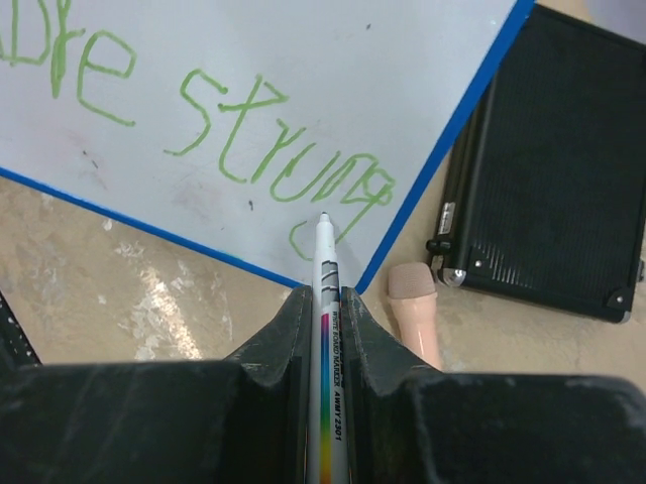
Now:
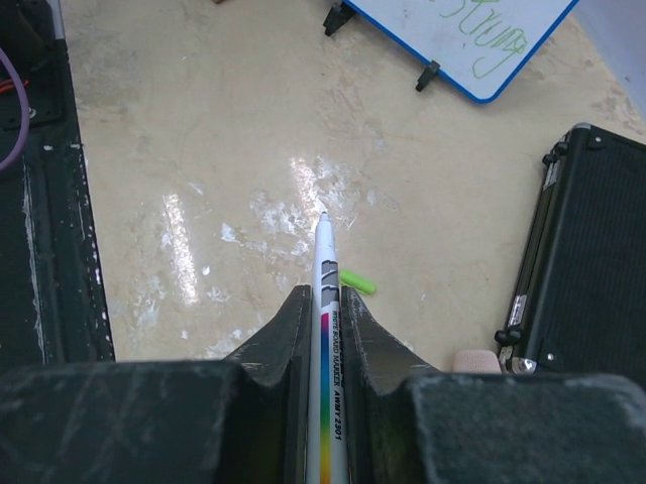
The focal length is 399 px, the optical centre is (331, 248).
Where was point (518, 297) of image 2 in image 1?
[447, 205]
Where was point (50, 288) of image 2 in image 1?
out of view
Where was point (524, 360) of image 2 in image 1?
[455, 270]
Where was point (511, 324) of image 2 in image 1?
[441, 232]
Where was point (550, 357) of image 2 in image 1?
[478, 264]
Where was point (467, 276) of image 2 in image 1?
hidden
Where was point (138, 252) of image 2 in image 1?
[20, 218]
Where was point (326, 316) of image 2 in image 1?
moved
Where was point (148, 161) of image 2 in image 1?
out of view
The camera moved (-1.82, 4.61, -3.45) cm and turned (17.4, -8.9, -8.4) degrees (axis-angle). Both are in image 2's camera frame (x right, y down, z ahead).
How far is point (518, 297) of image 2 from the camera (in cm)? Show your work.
Same point in image 1: (447, 205)
Lens distortion: small
Without the rotation = (447, 205) rotated by (-17.4, 8.9, 8.4) degrees = (518, 352)
Shift in y = 352 − 297 = 55 px
Pixels from centre = 352 − 248 = 104 px
Depth = (focal length × move down − pixels from centre × move ahead) / shift = (399 × 4.61 − 104 × (-3.45)) / 55 = (1839.39 − (-358.8)) / 55 = 2198.19 / 55 = 40.0 cm
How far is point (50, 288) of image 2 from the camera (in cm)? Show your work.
Same point in image 1: out of view, so can't triangulate
Estimated depth ≈ 40.9 cm
